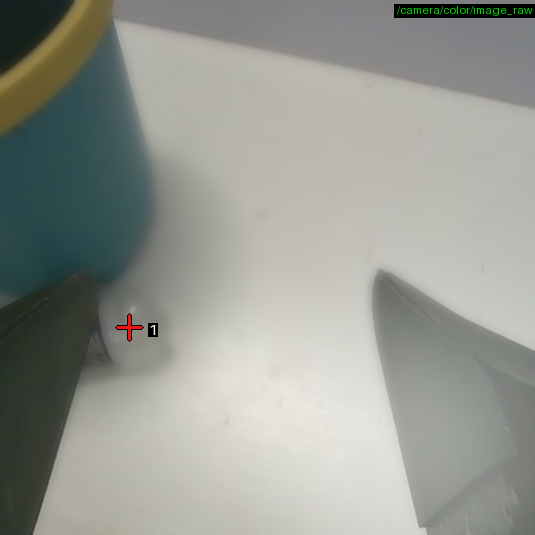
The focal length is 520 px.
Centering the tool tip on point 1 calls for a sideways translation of 95mm to the left.
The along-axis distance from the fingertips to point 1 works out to 117mm.
